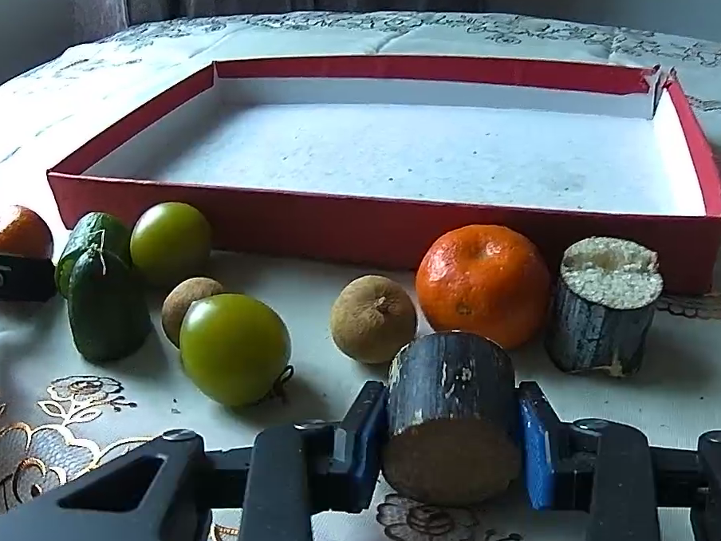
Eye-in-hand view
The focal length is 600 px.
To fit around the dark cut sugarcane stub seen at (453, 452), the fingers should spread 2.5 cm.
The red cardboard tray seen at (346, 155) and the dark cut sugarcane stub seen at (453, 452) differ in depth, and the closer of them is the dark cut sugarcane stub.
